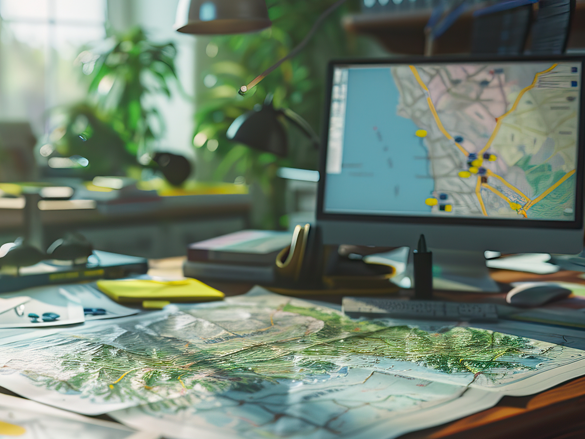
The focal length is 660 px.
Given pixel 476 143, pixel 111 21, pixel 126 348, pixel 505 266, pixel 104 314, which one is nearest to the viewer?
pixel 126 348

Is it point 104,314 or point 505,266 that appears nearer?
point 104,314

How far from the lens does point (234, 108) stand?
125 inches

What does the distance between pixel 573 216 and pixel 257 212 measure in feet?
8.48

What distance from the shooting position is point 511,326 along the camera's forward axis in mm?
967

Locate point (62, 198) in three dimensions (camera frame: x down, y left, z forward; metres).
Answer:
(-0.08, 0.84, 2.36)

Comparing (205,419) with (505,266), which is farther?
(505,266)

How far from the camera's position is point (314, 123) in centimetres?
324

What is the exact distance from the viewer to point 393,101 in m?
1.22

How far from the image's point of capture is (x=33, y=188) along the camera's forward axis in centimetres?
236

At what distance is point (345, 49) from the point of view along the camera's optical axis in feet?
11.2

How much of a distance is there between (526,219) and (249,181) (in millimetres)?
2323

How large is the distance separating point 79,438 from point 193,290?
610mm

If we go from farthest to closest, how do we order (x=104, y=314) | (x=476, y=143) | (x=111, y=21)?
1. (x=111, y=21)
2. (x=476, y=143)
3. (x=104, y=314)

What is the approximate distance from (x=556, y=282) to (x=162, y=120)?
8.48ft

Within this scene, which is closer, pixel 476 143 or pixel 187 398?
pixel 187 398

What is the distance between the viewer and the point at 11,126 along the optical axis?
2.66 meters

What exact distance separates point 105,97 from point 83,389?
2732 millimetres

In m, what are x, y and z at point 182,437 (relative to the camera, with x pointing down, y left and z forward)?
(0.18, 0.09, 0.55)

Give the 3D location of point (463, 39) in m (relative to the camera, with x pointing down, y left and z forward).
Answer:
(-0.71, -0.67, 2.65)

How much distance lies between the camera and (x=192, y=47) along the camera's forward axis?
3739mm

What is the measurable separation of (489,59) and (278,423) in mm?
862

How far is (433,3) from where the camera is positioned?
8.04ft
